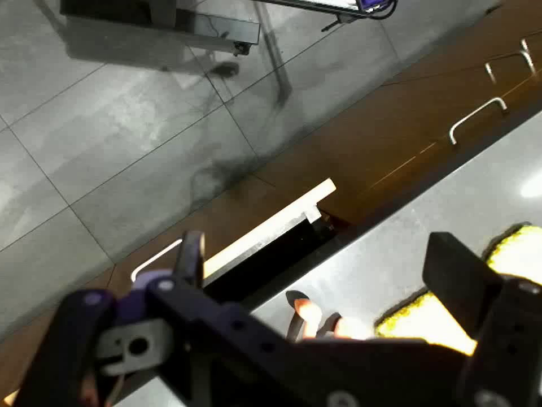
Prompt: how far is point (45, 199) from point (414, 122) in real life
Give it in centimetres.
Response: 107.6 cm

Prompt: Need depth of the drawer at pixel (267, 229) from the camera. Give it in centimetres.
Response: 54.3 cm

